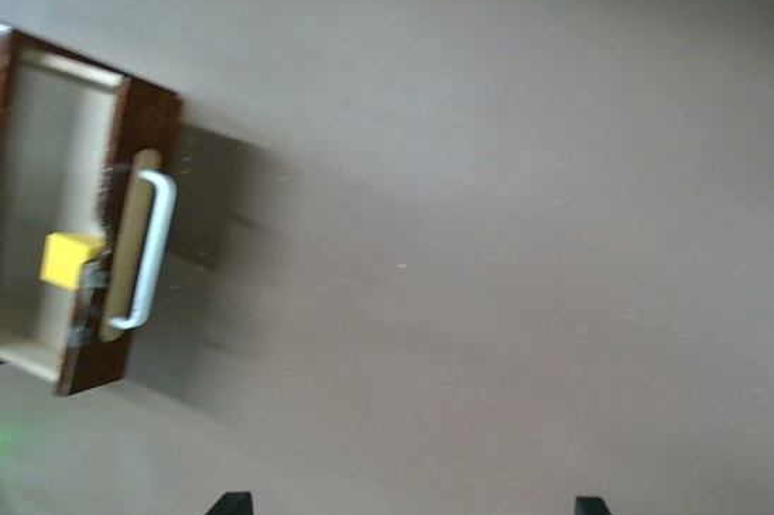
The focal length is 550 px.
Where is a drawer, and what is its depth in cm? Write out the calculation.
Position in the image: (89, 129)
Endpoints: (90, 58), (90, 388)
Apparent size = 388 − 58 = 330 px
Actual size ≈ 34.1 cm
Depth = focal length × actual size ÷ apparent size = 550 × 34.1 ÷ 330 = 56.8 cm
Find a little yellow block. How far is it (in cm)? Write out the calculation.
Position in the image: (67, 251)
Endpoints: (66, 289), (76, 233)
Apparent size = √((76 − 66)² + (289 − 233)²) = 57 px
Actual size ≈ 5.9 cm
Depth = focal length × actual size ÷ apparent size = 550 × 5.9 ÷ 57 = 56.9 cm
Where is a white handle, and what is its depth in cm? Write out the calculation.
Position in the image: (164, 188)
Endpoints: (128, 329), (160, 173)
Apparent size = √((160 − 128)² + (329 − 173)²) = 159 px
Actual size ≈ 16.7 cm
Depth = focal length × actual size ÷ apparent size = 550 × 16.7 ÷ 159 = 57.8 cm
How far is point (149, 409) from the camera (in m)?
0.764
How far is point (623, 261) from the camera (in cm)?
59.1
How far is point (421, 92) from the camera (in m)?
0.624
